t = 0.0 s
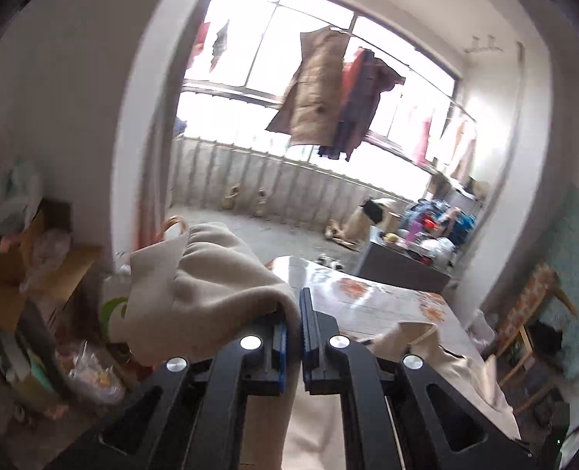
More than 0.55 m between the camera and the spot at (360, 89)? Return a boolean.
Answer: True
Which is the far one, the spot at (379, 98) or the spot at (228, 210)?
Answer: The spot at (228, 210)
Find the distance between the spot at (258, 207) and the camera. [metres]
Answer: 2.12 m
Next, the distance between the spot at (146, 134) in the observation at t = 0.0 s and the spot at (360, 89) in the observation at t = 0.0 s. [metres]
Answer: 1.27 m
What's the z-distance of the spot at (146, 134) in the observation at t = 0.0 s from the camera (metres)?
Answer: 0.70 m
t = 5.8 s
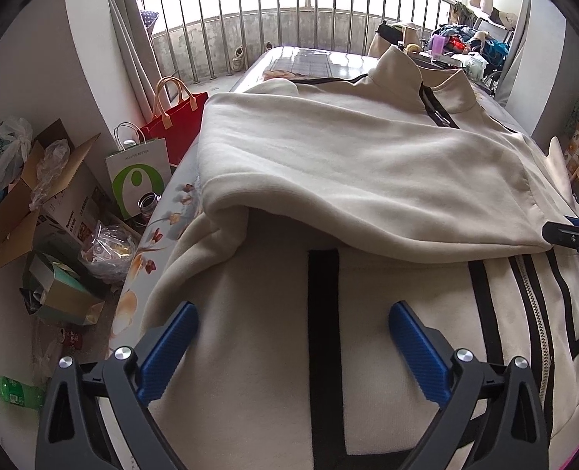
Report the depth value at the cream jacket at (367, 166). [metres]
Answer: 0.16 m
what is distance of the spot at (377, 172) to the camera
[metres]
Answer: 0.15 m
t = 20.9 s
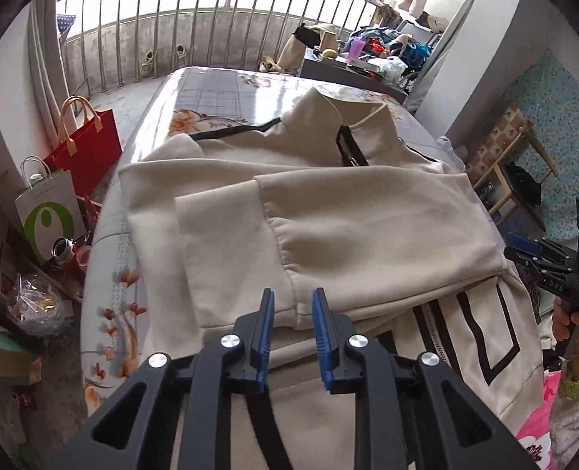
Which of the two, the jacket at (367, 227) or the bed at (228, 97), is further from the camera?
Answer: The bed
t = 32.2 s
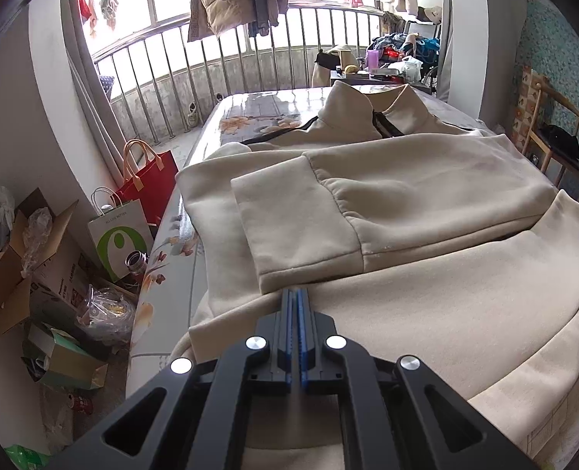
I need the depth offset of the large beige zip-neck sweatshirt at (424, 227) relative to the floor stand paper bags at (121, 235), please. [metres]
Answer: -0.53 m
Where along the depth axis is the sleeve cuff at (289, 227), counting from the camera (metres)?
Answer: 0.15 m
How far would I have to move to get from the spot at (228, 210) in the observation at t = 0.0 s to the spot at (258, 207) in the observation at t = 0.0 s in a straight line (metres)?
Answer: 0.28 m
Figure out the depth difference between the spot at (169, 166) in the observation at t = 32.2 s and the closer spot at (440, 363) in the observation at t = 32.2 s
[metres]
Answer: 0.88 m
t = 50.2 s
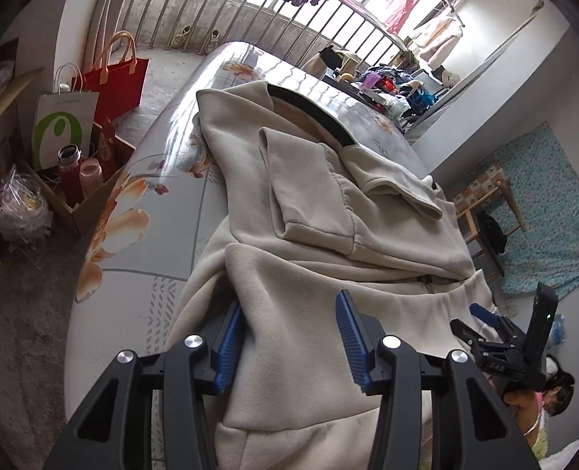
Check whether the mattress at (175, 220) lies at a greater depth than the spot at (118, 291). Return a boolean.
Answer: True
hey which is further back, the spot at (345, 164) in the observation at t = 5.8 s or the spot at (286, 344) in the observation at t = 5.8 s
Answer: The spot at (345, 164) in the observation at t = 5.8 s
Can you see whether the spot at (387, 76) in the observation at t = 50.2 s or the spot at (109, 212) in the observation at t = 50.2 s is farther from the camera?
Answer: The spot at (387, 76) in the observation at t = 50.2 s
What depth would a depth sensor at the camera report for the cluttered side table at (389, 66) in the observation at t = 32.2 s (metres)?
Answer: 1.03 m
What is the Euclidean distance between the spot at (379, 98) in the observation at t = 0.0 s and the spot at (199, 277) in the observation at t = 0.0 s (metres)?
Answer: 1.73 m
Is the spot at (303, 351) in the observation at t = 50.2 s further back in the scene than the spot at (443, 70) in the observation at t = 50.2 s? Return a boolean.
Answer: False
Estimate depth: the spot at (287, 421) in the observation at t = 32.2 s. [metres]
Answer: 0.09 m
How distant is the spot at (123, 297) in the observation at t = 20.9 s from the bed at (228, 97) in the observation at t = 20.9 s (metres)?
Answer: 0.33 m
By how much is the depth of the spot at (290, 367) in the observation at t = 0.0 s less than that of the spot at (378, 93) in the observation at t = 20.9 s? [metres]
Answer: 0.45 m
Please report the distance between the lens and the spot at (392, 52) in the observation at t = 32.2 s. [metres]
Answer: 1.23 m
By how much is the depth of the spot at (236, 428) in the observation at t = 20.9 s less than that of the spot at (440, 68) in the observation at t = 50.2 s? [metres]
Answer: 1.39 m
